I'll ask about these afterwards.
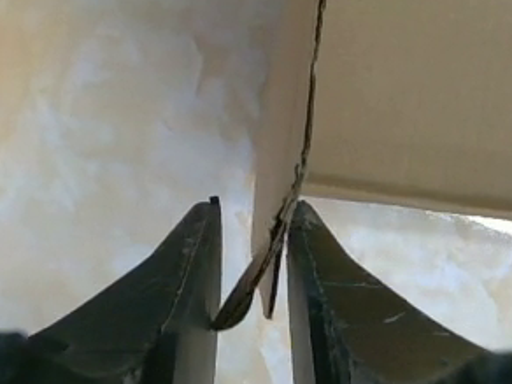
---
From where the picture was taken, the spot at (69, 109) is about 30.5 cm away.
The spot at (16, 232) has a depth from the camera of 31.2 cm.
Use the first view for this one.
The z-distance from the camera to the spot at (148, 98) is 30.1 cm.
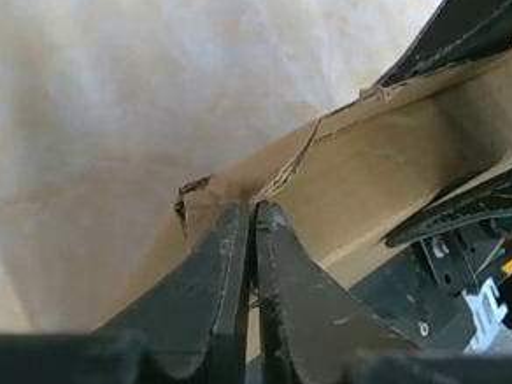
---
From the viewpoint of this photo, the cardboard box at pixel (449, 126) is 20.7 cm away.
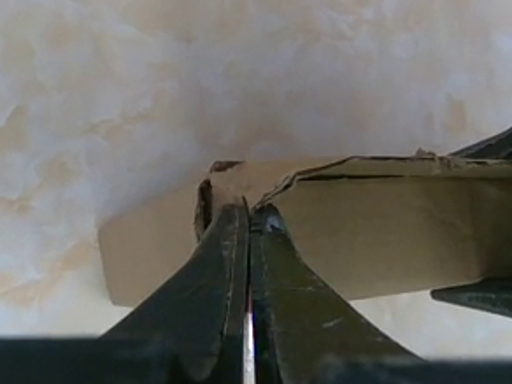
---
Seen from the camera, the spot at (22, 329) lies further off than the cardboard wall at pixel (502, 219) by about 8.4 cm.
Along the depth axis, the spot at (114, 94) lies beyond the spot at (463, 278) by 10.2 cm.
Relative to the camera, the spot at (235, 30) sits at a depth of 30.3 cm.
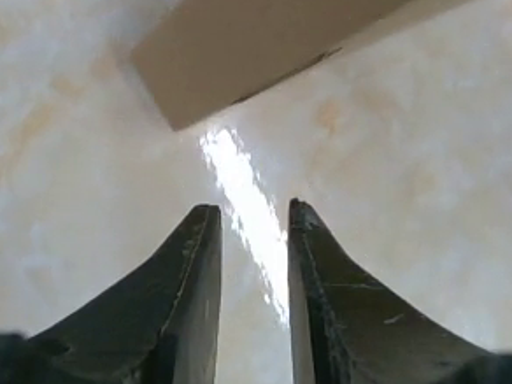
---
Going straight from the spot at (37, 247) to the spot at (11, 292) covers 1.6 cm.
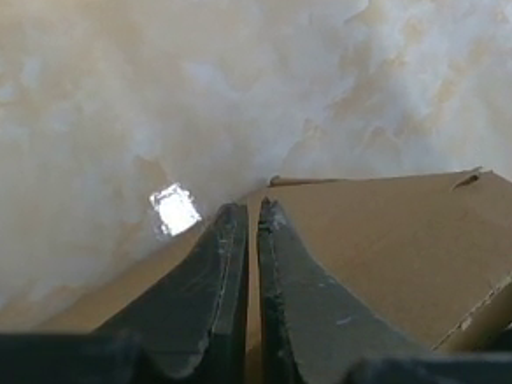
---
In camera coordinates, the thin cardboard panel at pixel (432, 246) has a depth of 16.8 cm.
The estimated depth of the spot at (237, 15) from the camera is 30.8 cm.
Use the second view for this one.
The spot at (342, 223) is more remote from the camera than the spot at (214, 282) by 7.4 cm.
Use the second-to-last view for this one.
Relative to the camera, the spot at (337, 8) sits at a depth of 14.3 cm.
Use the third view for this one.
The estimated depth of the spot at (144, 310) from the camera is 9.0 cm.
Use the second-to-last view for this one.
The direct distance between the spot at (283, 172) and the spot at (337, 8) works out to 12.8 cm.
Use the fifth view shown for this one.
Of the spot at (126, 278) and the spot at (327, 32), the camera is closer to the spot at (126, 278).
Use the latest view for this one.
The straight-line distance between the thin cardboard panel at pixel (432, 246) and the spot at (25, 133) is 17.0 cm.
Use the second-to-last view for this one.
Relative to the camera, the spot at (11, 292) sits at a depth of 22.9 cm.
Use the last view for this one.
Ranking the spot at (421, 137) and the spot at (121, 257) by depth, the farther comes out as the spot at (421, 137).
